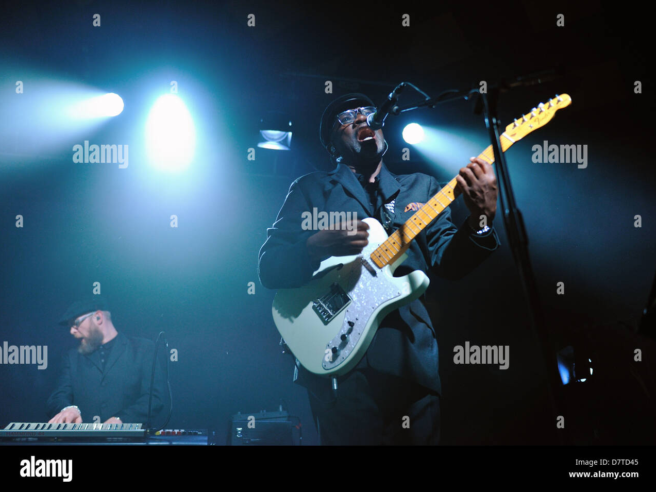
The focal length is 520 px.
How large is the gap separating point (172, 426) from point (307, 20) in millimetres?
2874

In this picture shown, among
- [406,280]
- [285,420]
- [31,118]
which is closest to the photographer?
[406,280]

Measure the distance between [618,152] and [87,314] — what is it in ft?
12.4

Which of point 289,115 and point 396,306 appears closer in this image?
point 396,306

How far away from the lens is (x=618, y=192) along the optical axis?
11.4 ft

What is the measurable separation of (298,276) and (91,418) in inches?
62.2

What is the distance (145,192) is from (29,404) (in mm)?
1837

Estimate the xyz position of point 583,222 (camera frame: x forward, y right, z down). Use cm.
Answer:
(348, 171, -16)

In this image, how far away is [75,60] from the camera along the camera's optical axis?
11.7 feet

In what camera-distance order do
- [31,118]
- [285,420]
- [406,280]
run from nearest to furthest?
[406,280] → [285,420] → [31,118]

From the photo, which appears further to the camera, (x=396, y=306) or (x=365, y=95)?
(x=365, y=95)

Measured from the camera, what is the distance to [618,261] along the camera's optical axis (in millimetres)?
3425

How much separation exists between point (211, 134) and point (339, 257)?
150cm

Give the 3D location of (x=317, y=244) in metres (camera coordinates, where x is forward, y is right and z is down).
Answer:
(2.85, -0.06, -0.01)

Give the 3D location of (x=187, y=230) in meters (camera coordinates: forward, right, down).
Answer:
(3.80, -1.02, -0.12)

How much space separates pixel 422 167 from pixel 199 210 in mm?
1628

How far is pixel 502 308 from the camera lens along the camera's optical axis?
3.51 meters

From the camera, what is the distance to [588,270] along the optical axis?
3.45 metres

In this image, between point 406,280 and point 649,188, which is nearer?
point 406,280

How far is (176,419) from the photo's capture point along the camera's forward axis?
3649 millimetres

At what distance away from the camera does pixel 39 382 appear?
4.04 meters

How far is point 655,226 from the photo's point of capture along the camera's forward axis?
342 cm

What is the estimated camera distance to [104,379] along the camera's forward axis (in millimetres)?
3431
